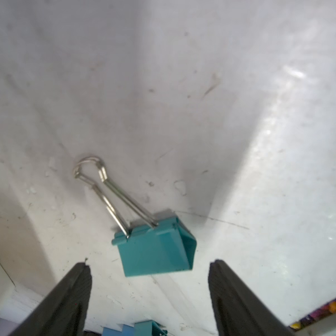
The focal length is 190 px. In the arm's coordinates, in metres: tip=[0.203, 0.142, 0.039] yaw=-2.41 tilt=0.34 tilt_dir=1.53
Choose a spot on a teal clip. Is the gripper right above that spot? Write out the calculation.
Teal clip: pixel (154, 247)
Where the gripper would land: (157, 233)
Error right in the picture ≈ 0.000 m
Error up in the picture ≈ -0.009 m
Picture right, in the arm's axes = (cos(yaw), sin(yaw)) = (cos(-2.41), sin(-2.41)) = (-0.744, -0.668)
Picture up, in the arm's axes = (-sin(yaw), cos(yaw)) = (0.668, -0.744)
Move = error right × picture right + error up × picture up = 0.000 × (-0.744, -0.668) + (-0.009) × (0.668, -0.744) = (-0.006, 0.007) m
Goal = tip + move = (0.203, 0.142) + (-0.006, 0.007) = (0.197, 0.149) m
Distance to move = √((-0.006)² + 0.007²) = 0.009 m
Lined up (within 0.02 m)? 0.009 < 0.02, so yes
